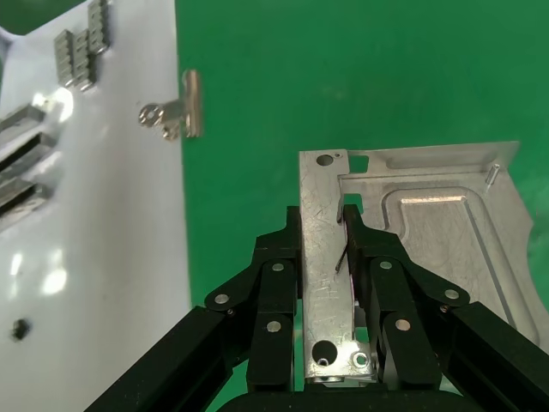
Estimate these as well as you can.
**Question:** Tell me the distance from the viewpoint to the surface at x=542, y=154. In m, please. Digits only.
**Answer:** 0.226

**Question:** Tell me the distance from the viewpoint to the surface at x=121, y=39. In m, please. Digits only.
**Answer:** 0.652

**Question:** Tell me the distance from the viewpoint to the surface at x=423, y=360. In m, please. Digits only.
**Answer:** 0.082

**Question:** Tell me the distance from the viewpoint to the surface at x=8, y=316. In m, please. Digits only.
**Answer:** 0.551

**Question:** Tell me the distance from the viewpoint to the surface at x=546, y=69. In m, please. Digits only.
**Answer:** 0.241

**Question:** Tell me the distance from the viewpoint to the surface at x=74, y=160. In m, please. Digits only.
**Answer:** 0.600

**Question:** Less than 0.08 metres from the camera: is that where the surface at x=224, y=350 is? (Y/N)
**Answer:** N.

